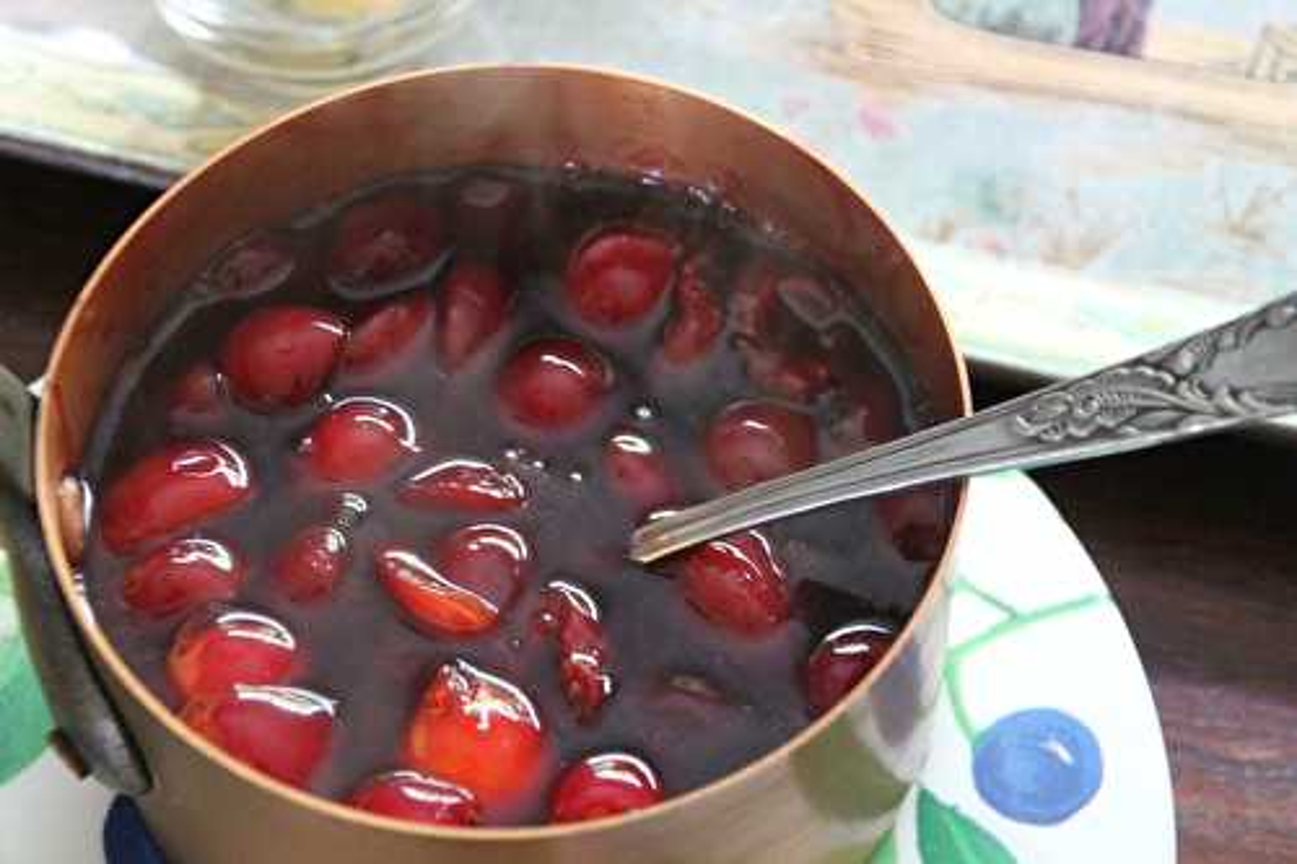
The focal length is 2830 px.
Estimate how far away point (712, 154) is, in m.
0.437
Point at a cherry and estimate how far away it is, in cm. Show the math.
Position in the image: (457, 579)
Edges: (390, 592), (527, 561)
Size in the image = sqrt((527 - 390)^2 + (592 - 561)^2) = 140 px
Physical size ≈ 2.0 cm
Depth = focal length * physical size / size in the image = 2830 * 2.0 / 140 = 40.4 cm
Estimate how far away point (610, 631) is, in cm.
40.2
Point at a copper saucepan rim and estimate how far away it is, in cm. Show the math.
Position in the image: (403, 826)
Edges: (53, 546), (963, 406)
Size in the image = sqrt((963 - 53)^2 + (546 - 406)^2) = 921 px
Physical size ≈ 12.1 cm
Depth = focal length * physical size / size in the image = 2830 * 12.1 / 921 = 37.2 cm
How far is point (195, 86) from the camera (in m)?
0.568
